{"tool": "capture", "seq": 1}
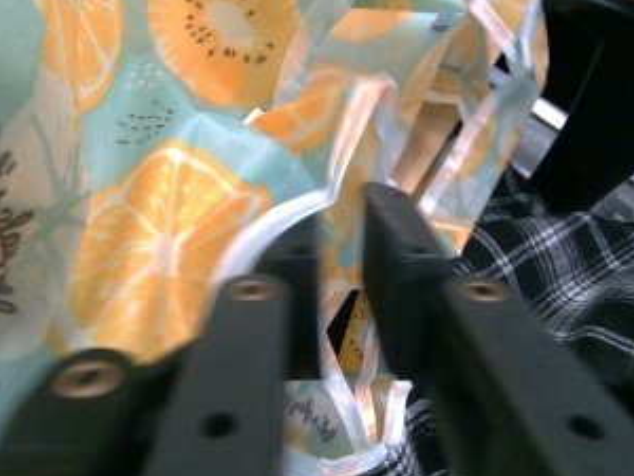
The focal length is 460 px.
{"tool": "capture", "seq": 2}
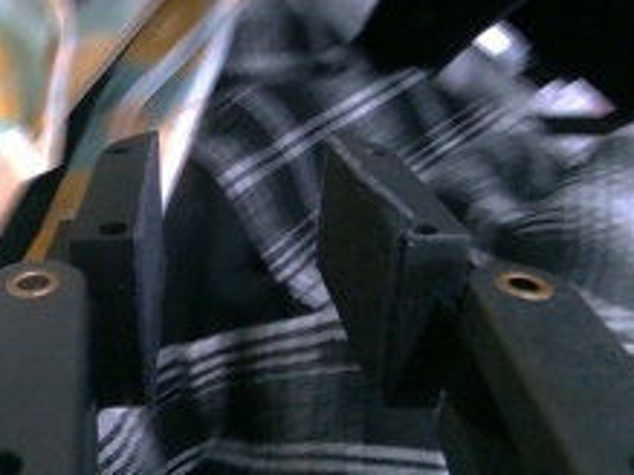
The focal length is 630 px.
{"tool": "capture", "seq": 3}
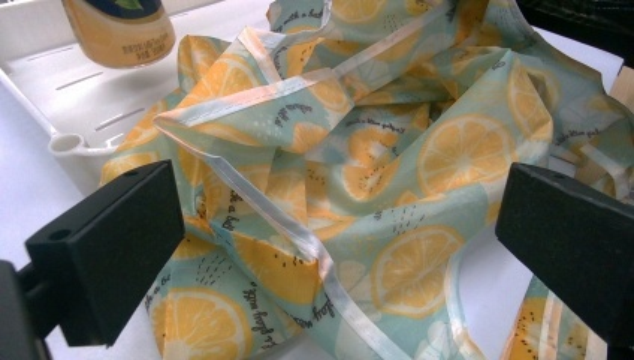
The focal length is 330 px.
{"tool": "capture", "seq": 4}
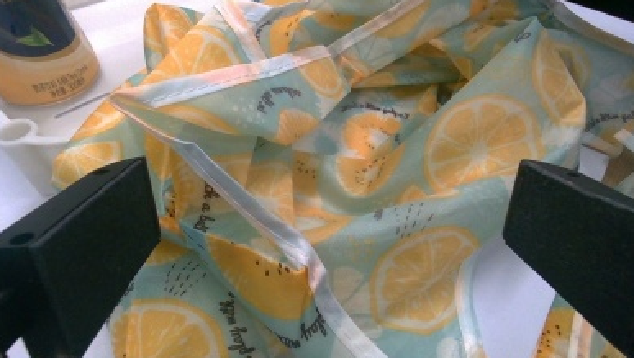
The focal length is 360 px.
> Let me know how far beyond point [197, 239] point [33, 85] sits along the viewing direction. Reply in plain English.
It's 78 mm farther away.
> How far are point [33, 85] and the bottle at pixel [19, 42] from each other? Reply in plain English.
~24 mm
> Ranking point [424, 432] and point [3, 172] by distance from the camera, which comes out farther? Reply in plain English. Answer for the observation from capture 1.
Point [424, 432], it's more distant.
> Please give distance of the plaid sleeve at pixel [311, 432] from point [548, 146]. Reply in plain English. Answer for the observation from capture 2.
I'd say 179 mm.
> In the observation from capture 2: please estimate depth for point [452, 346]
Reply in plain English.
It's roughly 88 mm from the lens.
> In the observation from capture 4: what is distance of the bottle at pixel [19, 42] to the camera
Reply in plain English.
183 mm.
